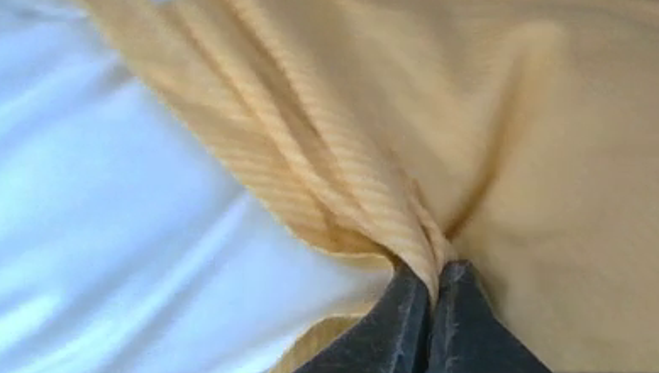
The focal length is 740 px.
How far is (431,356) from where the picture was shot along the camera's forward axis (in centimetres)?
9.5

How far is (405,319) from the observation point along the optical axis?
0.105 m

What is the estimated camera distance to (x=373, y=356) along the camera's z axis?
0.302ft

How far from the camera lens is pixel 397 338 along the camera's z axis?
9.8 centimetres

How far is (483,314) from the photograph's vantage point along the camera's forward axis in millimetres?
105
